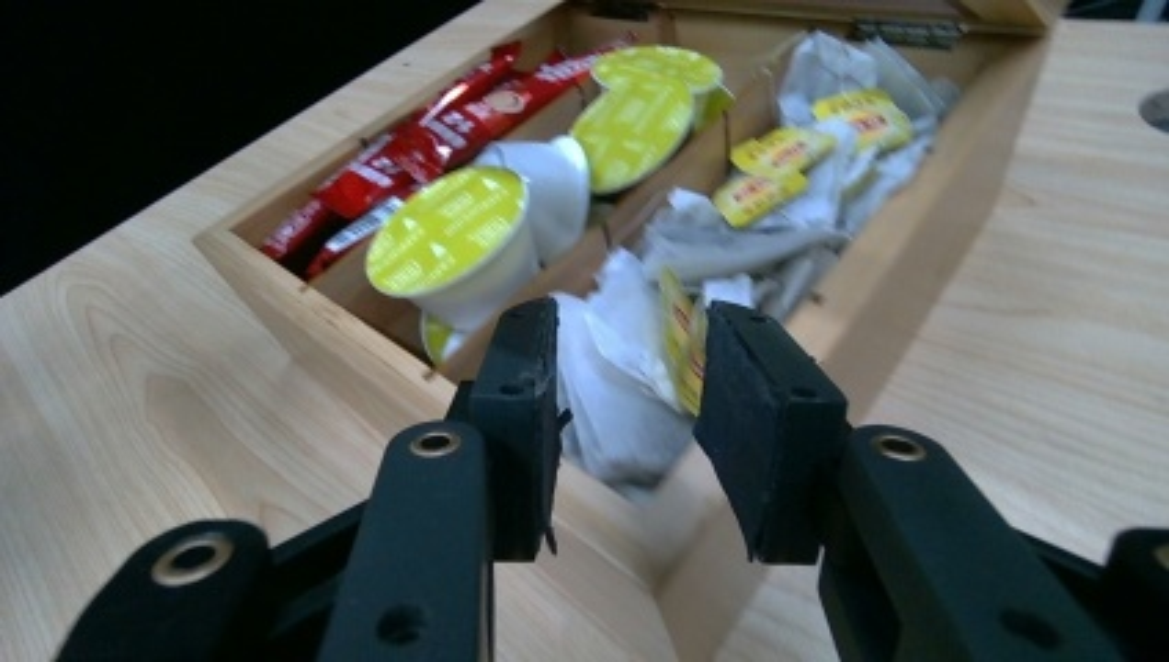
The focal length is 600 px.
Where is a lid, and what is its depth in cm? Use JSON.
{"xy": [456, 222], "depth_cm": 17.5}
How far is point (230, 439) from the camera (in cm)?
26.2
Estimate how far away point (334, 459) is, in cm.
24.2
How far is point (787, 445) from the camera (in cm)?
7.1
